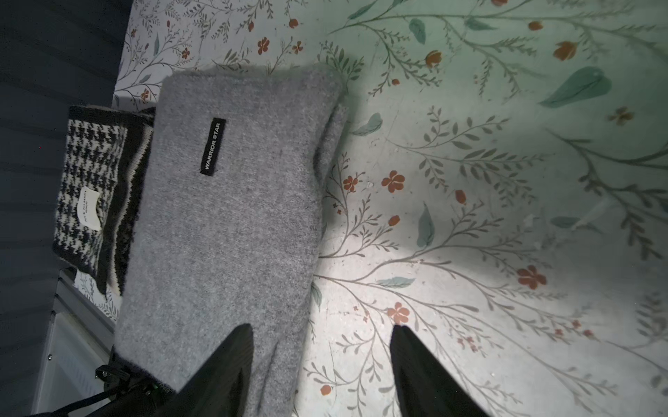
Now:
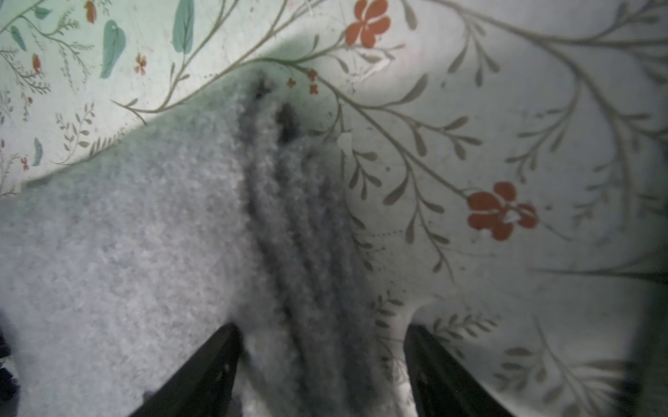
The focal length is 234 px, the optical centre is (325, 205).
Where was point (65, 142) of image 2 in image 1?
[429, 133]
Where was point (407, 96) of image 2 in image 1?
out of view
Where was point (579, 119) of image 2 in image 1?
out of view
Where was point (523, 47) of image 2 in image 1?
out of view
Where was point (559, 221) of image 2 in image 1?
out of view
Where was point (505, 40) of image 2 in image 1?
out of view
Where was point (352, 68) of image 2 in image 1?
out of view
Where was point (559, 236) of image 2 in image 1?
out of view
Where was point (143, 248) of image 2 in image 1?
out of view
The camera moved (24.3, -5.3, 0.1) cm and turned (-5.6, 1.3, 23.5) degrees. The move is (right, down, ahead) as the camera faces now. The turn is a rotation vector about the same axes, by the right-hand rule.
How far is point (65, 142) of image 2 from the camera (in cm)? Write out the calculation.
Match in image 1: (429, 133)
Lens distortion: small
Corrected for the turn = (429, 133) rotated by (5.6, -1.3, -23.5) degrees = (384, 72)
Parallax in x = 384 − 65 = 319 px
Pixels from centre = 384 − 325 = 59 px
Depth = (focal length × move right − pixels from centre × move ahead) / parallax = (234 × 24.3 − 59 × 0.1) / 319 = (5686.2 − 5.9) / 319 = 5680.3 / 319 = 17.8 cm
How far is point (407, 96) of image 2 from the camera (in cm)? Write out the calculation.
Match in image 1: out of view, so can't triangulate
Estimated depth ≈ 8.5 cm
